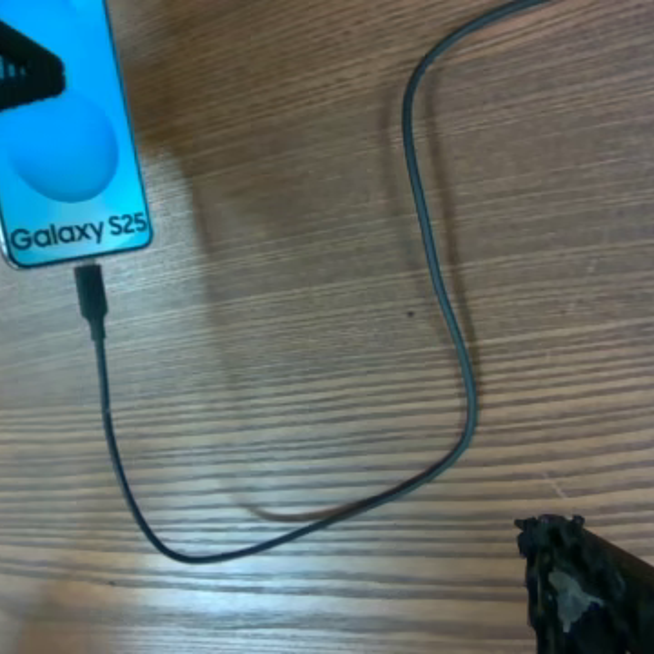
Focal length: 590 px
The gripper-frame move from the fingertips to the phone at pixel (59, 153) is 0.083 m left, 0.033 m up and 0.193 m forward.
